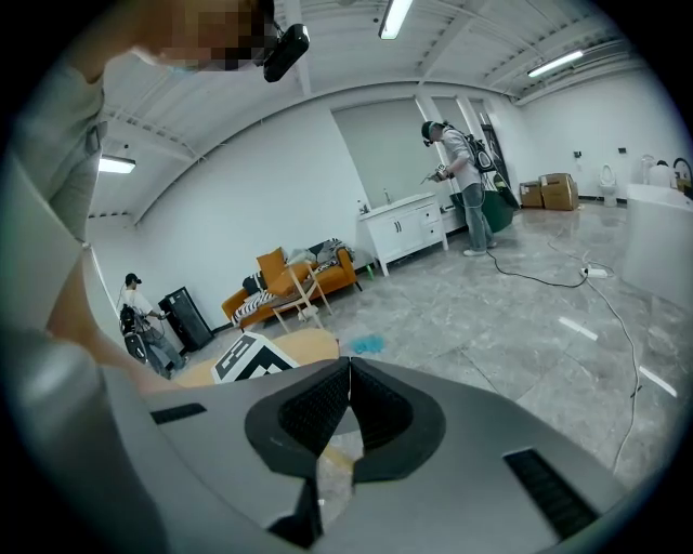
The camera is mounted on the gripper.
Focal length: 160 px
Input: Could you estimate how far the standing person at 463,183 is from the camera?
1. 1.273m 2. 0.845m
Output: 1. 1.273m
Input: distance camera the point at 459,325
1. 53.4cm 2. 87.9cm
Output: 2. 87.9cm
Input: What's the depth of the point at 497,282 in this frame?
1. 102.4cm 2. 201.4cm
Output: 1. 102.4cm
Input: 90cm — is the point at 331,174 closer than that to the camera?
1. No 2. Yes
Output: 1. No
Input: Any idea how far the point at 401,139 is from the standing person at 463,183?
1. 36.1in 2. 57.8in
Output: 2. 57.8in
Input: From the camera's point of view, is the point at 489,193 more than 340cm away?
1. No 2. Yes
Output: 1. No
